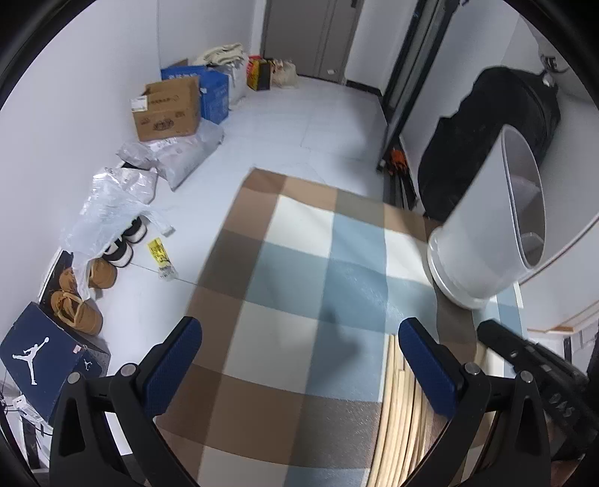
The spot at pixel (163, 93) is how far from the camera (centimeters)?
approx. 58.0 centimeters
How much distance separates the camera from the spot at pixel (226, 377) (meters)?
approx. 0.148 meters
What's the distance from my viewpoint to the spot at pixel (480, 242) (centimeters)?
approx. 15.7 centimeters
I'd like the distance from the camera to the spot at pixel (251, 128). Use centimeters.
approx. 105.7 centimeters
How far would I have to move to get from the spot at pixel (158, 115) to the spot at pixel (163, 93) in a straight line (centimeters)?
approx. 9.6 centimeters
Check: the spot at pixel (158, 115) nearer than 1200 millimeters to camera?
yes
